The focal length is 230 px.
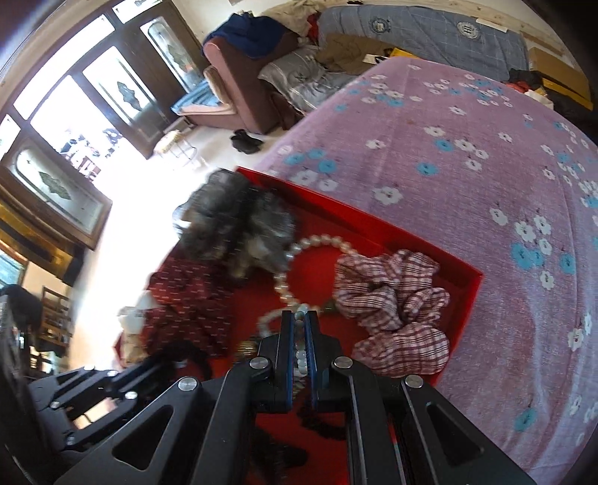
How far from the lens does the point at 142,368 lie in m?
0.114

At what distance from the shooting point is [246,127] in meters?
1.658

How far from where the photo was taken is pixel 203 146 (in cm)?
198.0

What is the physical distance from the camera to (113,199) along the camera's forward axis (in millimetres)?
2399

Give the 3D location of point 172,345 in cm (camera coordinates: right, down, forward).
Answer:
(-9.2, 6.6, 14.6)

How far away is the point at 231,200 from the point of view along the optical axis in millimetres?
169

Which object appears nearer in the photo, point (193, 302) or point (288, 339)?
point (288, 339)

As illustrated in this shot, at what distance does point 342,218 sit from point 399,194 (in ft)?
0.226

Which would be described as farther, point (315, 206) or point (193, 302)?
point (315, 206)

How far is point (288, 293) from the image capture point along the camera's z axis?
0.172 m

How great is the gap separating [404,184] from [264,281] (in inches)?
6.23

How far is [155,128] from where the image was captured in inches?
93.84

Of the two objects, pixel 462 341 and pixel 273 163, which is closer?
pixel 462 341

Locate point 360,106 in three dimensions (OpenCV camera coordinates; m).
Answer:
(0.093, -0.216, 0.267)

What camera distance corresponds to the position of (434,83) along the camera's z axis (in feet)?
0.853

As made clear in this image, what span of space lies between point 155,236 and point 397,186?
1.853 metres

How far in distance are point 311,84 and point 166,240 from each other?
145.3 centimetres

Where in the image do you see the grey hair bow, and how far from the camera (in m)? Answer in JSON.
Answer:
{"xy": [239, 219], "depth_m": 0.169}
